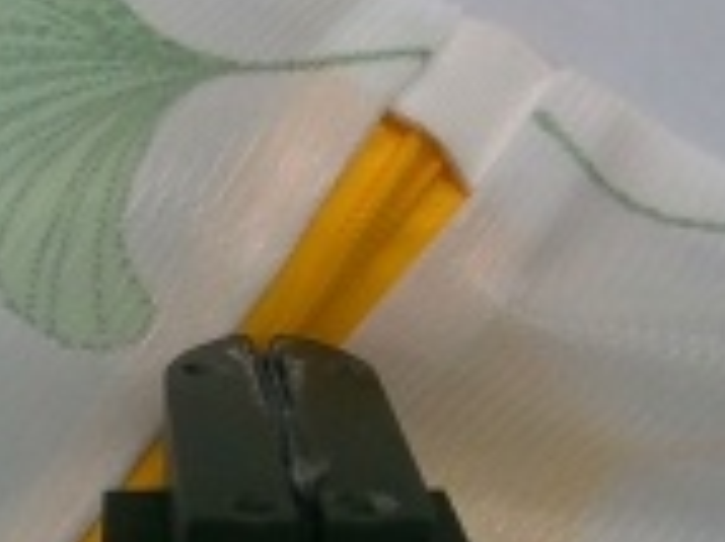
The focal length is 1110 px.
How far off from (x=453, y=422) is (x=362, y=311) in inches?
0.52

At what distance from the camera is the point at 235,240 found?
107mm

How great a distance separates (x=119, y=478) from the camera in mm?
92

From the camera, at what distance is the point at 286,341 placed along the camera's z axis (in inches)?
3.87

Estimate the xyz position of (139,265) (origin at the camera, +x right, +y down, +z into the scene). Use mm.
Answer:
(-23, 0, 113)

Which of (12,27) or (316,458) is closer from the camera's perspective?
(316,458)

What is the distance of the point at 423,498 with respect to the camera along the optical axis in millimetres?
78

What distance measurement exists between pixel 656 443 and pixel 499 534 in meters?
0.027

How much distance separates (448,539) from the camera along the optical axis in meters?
0.082

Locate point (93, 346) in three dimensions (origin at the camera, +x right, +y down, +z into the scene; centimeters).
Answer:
(-2.7, 0.8, 10.8)

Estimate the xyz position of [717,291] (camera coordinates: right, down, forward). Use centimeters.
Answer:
(3.6, 0.3, 12.1)

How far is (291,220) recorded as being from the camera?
0.354 ft

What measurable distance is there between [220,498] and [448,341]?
37 mm

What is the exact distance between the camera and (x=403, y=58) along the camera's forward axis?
0.421ft

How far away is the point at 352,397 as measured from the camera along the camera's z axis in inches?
3.53

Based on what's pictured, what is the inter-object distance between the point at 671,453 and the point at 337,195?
43 mm

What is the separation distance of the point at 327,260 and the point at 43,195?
0.104 feet

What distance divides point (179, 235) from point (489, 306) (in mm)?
33

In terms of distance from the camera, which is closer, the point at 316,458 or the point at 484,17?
the point at 316,458

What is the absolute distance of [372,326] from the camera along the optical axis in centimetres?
10.3
